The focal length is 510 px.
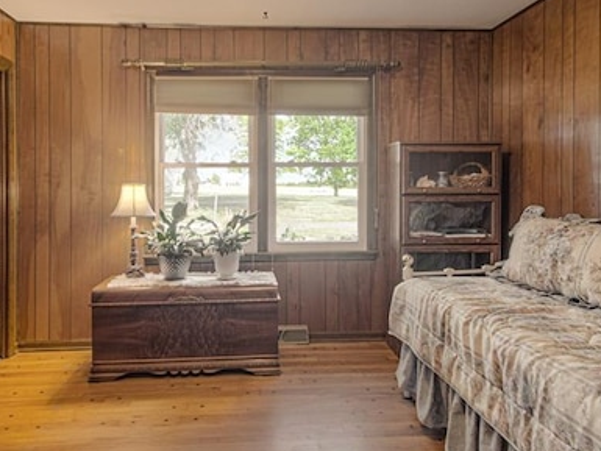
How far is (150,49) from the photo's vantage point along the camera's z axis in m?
3.78

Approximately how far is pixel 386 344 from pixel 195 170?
6.52ft

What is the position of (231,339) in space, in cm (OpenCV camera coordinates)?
(-45, 73, 334)

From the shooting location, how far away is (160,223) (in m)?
3.70

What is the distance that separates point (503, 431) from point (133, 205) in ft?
8.73

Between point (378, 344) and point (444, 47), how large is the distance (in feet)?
7.81

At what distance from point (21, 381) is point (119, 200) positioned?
1326 mm

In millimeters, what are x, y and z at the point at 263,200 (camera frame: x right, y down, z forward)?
(-299, -202, 3996)

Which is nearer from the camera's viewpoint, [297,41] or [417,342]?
[417,342]

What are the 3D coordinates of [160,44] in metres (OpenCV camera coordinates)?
(-1.08, -1.39, 3.78)

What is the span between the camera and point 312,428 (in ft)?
8.60

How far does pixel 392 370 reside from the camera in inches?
136

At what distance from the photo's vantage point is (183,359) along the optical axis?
3.30m

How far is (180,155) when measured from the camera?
3957 millimetres

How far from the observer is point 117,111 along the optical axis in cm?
378

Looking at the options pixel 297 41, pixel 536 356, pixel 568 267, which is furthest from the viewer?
pixel 297 41

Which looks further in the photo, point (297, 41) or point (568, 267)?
point (297, 41)

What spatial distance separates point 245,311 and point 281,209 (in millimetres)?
1007

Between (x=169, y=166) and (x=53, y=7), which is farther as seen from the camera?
(x=169, y=166)

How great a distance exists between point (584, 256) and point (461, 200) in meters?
1.27

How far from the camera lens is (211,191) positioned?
4.00 metres

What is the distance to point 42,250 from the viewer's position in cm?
380

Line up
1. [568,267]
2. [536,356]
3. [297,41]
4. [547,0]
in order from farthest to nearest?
[297,41] > [547,0] > [568,267] > [536,356]
